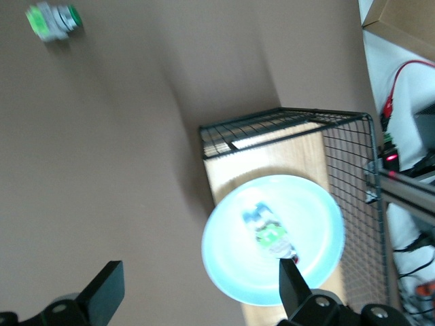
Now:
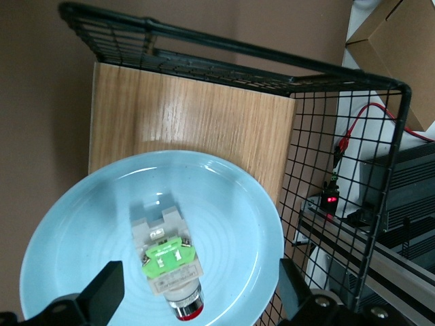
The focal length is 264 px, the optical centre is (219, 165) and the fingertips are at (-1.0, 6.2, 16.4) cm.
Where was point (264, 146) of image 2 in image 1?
[307, 155]
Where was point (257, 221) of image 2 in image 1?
[318, 202]
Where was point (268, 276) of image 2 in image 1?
[336, 234]
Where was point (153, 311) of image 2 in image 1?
[272, 267]
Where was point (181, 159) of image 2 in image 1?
[260, 182]
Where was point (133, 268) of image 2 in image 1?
[253, 245]
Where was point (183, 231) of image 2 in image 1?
[273, 220]
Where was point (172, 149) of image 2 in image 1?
[254, 178]
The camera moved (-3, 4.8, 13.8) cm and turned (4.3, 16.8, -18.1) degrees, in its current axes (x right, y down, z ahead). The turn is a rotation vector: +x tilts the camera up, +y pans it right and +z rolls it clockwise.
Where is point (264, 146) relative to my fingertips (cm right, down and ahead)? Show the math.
Match in image 1: (307, 155)
Lens distortion: small
Corrected for the turn = (307, 155) rotated by (-4.3, -16.8, 18.1) degrees = (224, 189)
Disparity in y = 189 − 146 = 43 px
Pixels from centre = 189 − 165 = 24 px
Depth = (focal length × move down − pixels from centre × move ahead) ÷ disparity = (264 × 4.8 − 24 × 13.8) ÷ 43 = (1267.2 − 331.2) ÷ 43 = 936 ÷ 43 = 21.8 cm
Right of the camera = (x − centre x) × depth ÷ focal length = (264 − 219) × 21.8 ÷ 264 = 3.7 cm
Down from the camera = (y − centre y) × depth ÷ focal length = (146 − 165) × 21.8 ÷ 264 = -1.6 cm
Offset = (right, down, depth) − fingertips = (3.7, -1.6, 21.8) − (-1.0, 6.2, 16.4) = (4.7, -7.8, 5.4) cm
Would the fingertips close on that exact spot? no
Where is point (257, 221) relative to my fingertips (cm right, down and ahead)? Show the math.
Match in image 1: (318, 202)
Lens distortion: small
Corrected for the turn = (318, 202) rotated by (-4.3, -16.8, 18.1) degrees = (220, 236)
Disparity in x = 220 − 257 = -37 px
Pixels from centre = 220 − 219 = 1 px
Depth = (focal length × move right − pixels from centre × move ahead) ÷ disparity = (264 × (-3) − 1 × 13.8) ÷ (-37) = (-792 − 13.8) ÷ (-37) = -805.8 ÷ (-37) = 21.8 cm
Right of the camera = (x − centre x) × depth ÷ focal length = (257 − 219) × 21.8 ÷ 264 = 3.1 cm
Down from the camera = (y − centre y) × depth ÷ focal length = (221 − 165) × 21.8 ÷ 264 = 4.6 cm
Offset = (right, down, depth) − fingertips = (3.1, 4.6, 21.8) − (-1.0, 6.2, 16.4) = (4.1, -1.6, 5.4) cm
Would the fingertips close on that exact spot? no
